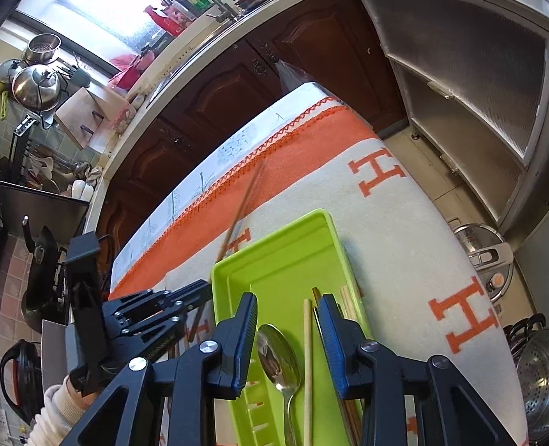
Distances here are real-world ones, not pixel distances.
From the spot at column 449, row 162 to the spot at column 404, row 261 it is 74.0 centimeters.
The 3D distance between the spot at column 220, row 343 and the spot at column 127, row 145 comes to 87.1 centimeters.
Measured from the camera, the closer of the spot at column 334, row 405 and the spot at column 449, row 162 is the spot at column 334, row 405.
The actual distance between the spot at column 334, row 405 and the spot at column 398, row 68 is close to 89.9 centimeters.
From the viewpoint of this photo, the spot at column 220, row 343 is 7.9 centimeters away.
